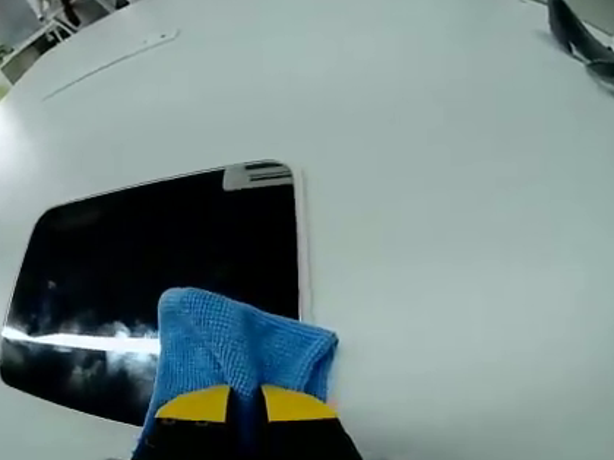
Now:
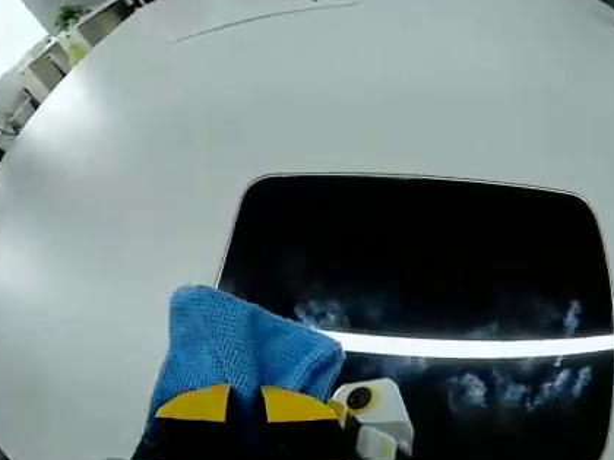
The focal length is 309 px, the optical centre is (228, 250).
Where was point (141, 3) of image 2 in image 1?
[58, 40]
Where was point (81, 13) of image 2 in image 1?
[4, 53]
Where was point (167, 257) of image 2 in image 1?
[4, 272]
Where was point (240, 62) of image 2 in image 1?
[71, 117]
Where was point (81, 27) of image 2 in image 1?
[4, 67]
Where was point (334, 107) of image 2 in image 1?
[104, 148]
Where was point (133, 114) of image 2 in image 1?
[6, 171]
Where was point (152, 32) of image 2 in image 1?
[38, 87]
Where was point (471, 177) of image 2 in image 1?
[170, 178]
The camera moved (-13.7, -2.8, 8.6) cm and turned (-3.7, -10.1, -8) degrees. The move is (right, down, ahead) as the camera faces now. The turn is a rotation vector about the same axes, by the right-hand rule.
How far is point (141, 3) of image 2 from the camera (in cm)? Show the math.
Same point in image 1: (58, 40)
Lens distortion: too large to triangulate
Depth by eye ≈ 280.1 cm
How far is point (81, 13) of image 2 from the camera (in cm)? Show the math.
Same point in image 1: (4, 53)
Lens distortion: too large to triangulate
Depth by eye ≈ 302.4 cm
